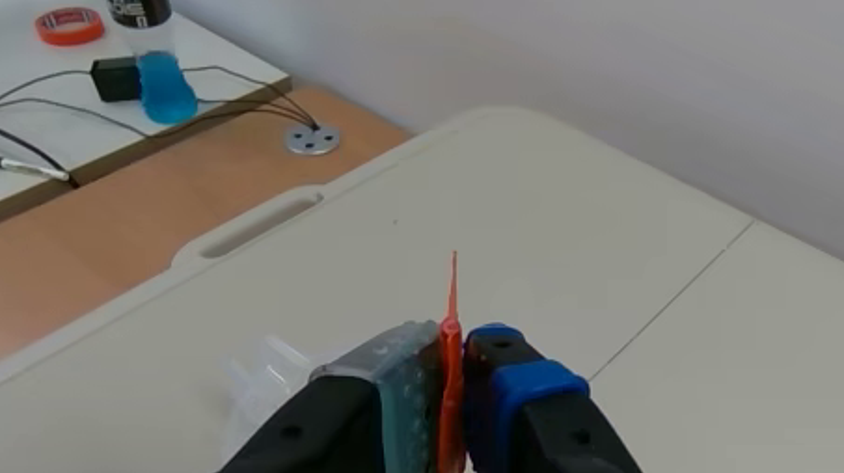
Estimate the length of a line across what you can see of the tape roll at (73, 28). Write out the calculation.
Real span ≈ 10.2 cm
Opposite edges: (36, 27), (103, 27)
Apparent span = 103 - 36 = 67 px
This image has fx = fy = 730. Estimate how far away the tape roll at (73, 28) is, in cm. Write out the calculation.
Distance from the camera = focal length × real span / apparent span = 730 × 10.2 / 67 = 111.1 cm
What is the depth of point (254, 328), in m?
0.471
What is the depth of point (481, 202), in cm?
58.1
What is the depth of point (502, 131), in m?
0.650
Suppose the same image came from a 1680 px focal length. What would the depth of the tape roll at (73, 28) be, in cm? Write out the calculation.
Distance from the camera = focal length × real span / apparent span = 1680 × 10.2 / 67 = 255.8 cm
